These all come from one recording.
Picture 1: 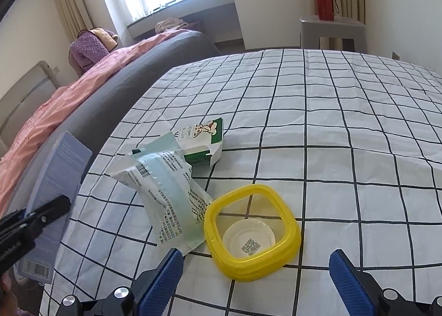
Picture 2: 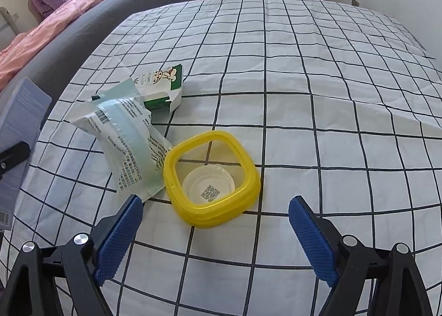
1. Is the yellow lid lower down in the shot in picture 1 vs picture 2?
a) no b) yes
b
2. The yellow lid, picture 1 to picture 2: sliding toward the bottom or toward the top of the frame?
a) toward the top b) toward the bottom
a
